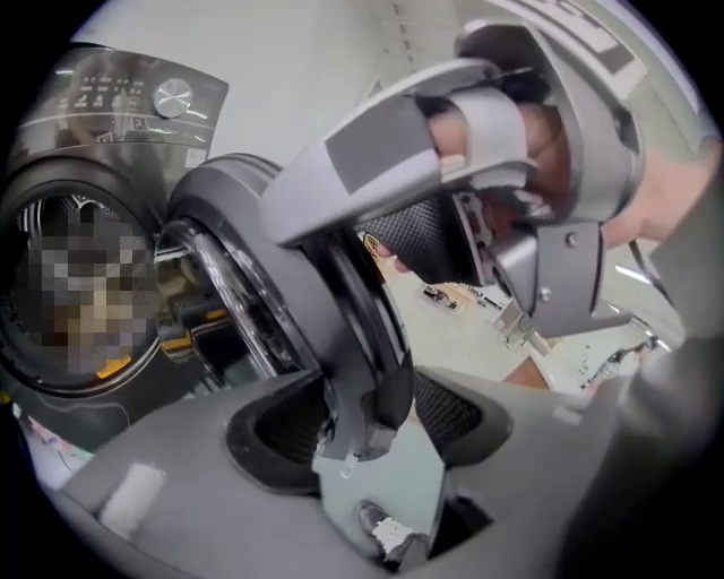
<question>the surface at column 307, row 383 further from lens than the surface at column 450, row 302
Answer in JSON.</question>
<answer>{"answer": false}</answer>
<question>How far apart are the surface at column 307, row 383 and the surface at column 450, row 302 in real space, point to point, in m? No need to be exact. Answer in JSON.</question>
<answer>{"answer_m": 2.9}</answer>
